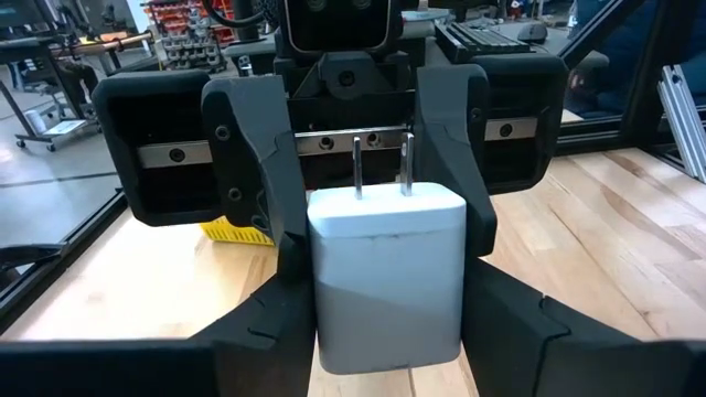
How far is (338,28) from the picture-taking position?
0.145 meters

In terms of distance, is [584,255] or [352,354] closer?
[352,354]

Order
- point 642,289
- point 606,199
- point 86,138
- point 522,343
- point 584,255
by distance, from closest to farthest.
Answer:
point 522,343 < point 642,289 < point 584,255 < point 606,199 < point 86,138

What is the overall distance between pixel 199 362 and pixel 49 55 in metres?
4.721

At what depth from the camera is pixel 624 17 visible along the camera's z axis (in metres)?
0.404

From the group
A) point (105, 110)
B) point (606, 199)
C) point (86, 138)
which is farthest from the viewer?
point (86, 138)

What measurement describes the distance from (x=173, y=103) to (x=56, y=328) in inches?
12.51

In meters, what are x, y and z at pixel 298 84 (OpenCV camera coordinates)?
(-0.024, -0.049, 0.148)

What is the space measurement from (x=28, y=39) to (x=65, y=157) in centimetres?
109.8

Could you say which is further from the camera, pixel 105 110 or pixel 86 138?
pixel 86 138

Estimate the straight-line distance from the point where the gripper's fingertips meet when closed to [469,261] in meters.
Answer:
0.025

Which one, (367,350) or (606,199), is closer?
(367,350)

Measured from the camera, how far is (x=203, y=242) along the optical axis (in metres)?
0.410

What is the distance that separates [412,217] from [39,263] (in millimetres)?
464

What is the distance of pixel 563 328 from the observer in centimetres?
6.1

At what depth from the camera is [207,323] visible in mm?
305

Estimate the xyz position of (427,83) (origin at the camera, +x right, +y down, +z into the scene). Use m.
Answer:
(0.025, -0.041, 0.123)

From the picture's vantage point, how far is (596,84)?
2.235ft

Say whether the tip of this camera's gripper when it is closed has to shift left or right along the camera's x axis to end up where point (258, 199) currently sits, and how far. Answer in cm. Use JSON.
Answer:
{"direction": "left", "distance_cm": 4.5}

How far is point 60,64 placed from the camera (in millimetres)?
3592

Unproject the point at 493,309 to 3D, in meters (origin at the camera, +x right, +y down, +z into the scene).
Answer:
(0.030, 0.023, 0.076)

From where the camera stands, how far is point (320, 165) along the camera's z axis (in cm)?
14.6

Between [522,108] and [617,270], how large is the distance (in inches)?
9.49

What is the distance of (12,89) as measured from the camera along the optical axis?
144.66 inches

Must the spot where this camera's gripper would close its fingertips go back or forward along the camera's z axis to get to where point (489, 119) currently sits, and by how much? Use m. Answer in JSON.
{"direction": "forward", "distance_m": 0.037}

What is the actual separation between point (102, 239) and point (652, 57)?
28.10 inches

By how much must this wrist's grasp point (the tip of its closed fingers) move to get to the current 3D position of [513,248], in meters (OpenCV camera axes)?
(0.142, 0.026, 0.234)
